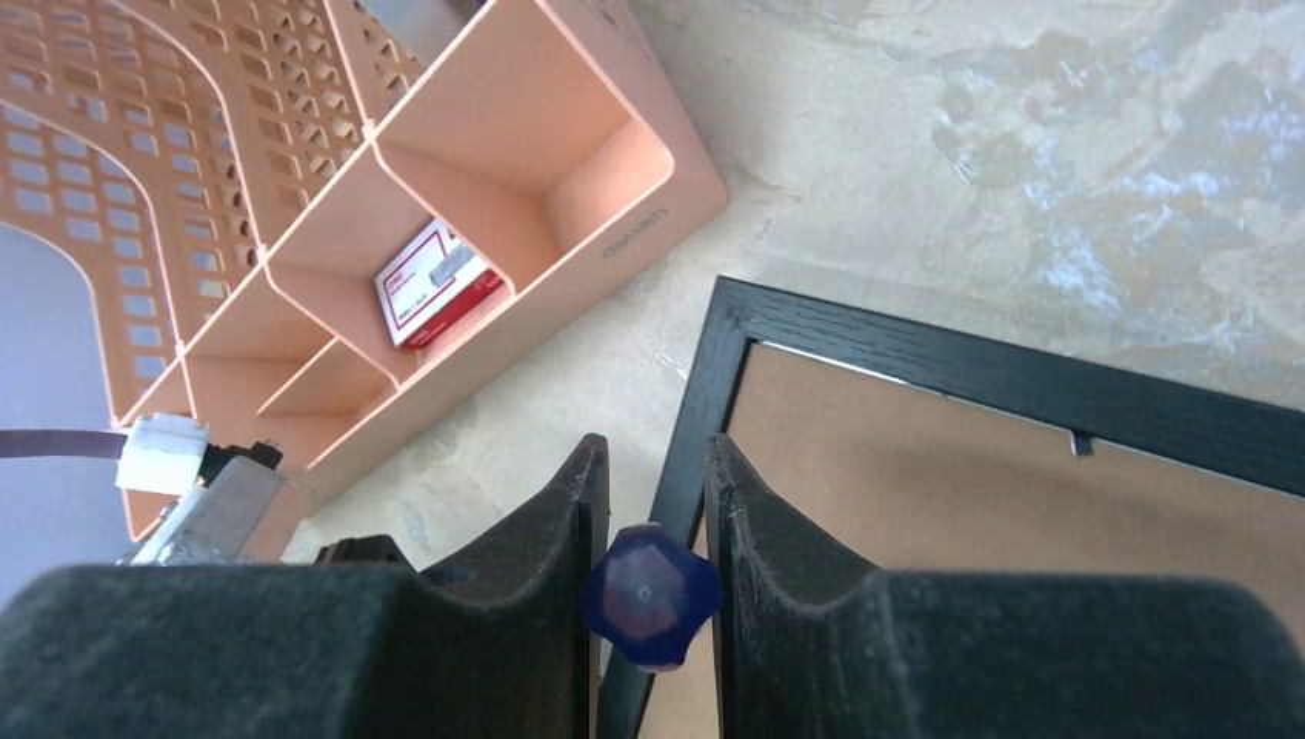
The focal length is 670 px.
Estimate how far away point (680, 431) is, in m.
0.244
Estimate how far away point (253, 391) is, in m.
0.324
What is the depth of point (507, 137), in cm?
26.3
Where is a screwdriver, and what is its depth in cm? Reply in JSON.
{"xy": [650, 591], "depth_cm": 9.8}
